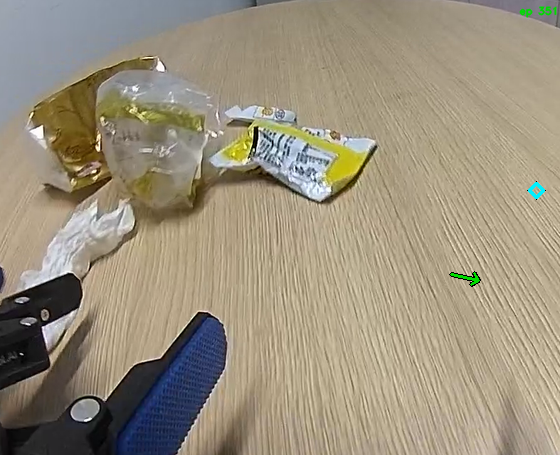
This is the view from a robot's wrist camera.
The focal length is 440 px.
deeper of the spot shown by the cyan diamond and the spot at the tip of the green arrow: spot shown by the cyan diamond
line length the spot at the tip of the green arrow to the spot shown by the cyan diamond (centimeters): 8.7
